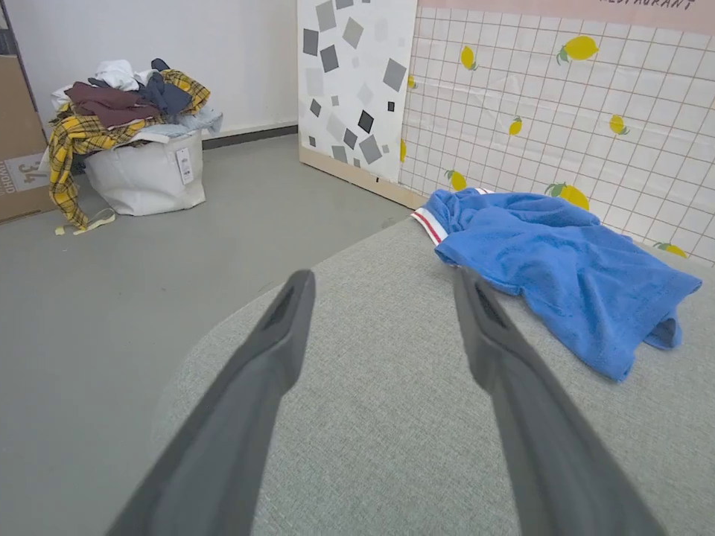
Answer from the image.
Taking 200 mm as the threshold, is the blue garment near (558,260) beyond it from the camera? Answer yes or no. Yes
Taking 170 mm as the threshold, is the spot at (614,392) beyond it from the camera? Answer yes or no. Yes
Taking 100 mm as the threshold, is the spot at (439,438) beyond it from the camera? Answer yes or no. Yes
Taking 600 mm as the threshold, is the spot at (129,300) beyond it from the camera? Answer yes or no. Yes
